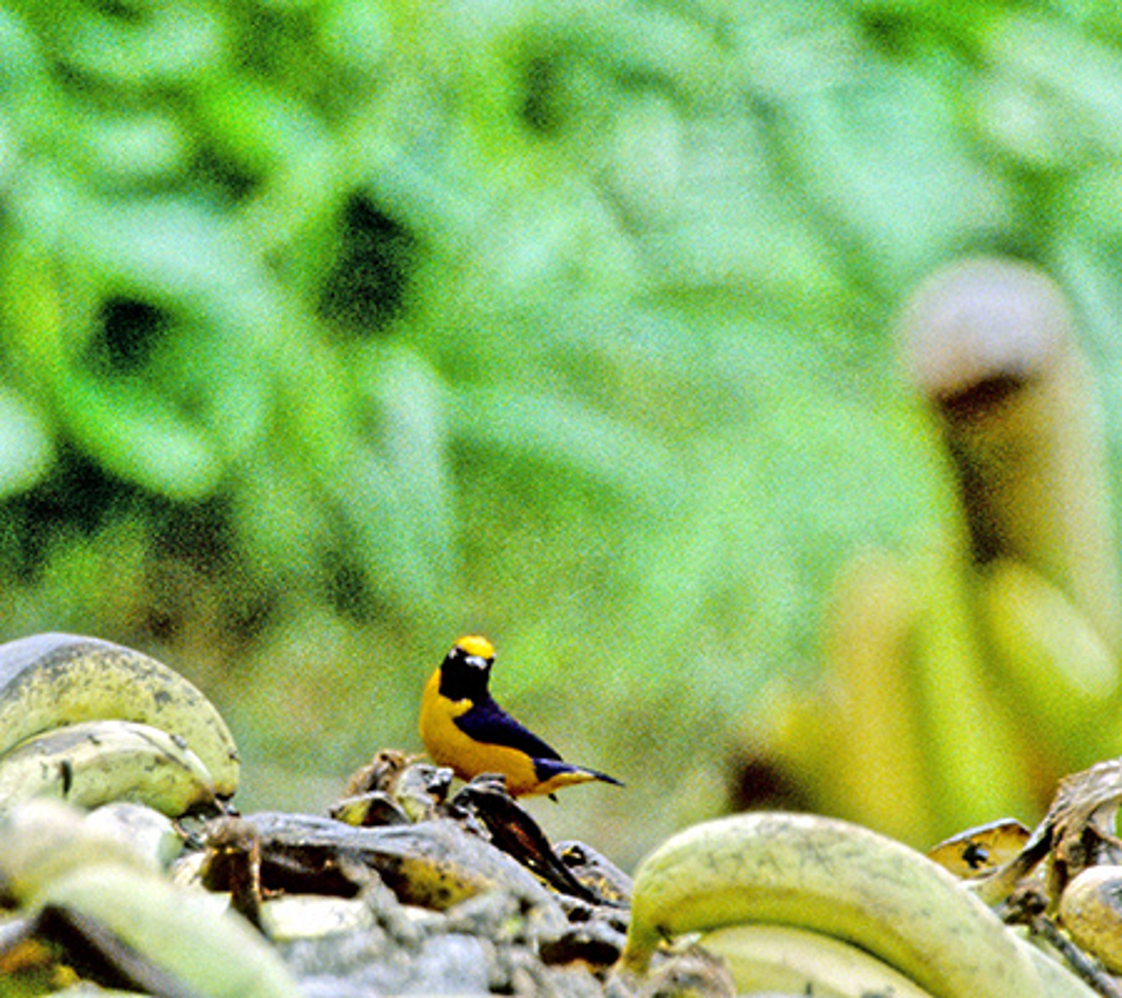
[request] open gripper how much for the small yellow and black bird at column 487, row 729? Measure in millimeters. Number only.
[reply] 36
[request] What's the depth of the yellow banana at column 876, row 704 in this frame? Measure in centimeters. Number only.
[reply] 156.0
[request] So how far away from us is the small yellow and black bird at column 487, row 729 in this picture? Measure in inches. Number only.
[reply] 44.3
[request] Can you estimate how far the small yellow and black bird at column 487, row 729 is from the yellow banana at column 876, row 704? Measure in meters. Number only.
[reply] 0.494
